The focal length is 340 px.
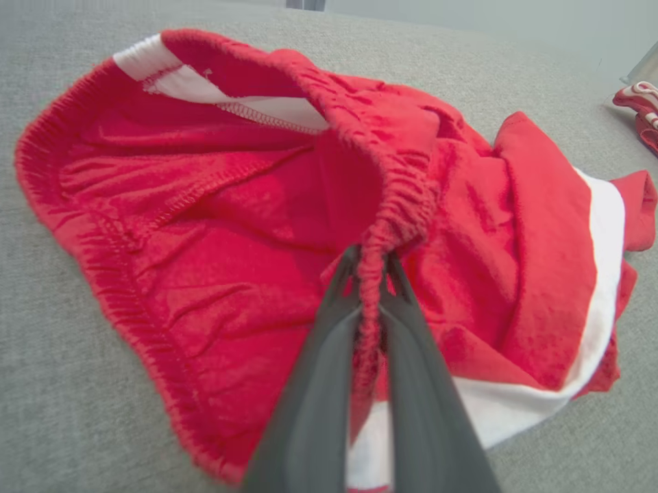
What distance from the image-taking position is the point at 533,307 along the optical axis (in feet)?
0.402

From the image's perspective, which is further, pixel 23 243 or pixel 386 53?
pixel 386 53

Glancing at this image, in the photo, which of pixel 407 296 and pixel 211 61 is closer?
pixel 407 296

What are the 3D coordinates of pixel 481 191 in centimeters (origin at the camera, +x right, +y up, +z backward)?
(6.6, 2.4, -14.0)

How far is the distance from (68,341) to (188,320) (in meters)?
0.037

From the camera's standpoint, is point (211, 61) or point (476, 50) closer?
point (211, 61)

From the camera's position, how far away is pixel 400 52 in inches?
11.45

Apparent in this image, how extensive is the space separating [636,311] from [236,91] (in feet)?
0.834

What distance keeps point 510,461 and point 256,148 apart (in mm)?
175

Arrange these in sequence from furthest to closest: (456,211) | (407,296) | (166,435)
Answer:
(456,211), (166,435), (407,296)

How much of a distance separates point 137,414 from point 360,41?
12.15 inches

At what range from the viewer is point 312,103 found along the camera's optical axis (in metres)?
0.130

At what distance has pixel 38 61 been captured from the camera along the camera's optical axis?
185mm

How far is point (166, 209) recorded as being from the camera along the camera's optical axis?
14.7 cm

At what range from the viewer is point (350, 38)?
0.940ft

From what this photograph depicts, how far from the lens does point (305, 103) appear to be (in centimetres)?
14.1

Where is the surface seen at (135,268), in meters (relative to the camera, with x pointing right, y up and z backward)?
(-0.076, -0.008, -0.136)

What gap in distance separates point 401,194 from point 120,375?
4.28 inches

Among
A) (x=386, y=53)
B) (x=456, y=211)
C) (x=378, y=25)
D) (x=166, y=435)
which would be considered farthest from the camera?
(x=378, y=25)

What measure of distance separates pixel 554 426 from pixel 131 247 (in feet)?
0.644

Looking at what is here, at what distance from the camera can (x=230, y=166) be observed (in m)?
0.155

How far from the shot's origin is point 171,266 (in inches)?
5.55

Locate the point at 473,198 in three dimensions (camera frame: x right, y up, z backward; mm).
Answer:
(63, 21, -140)
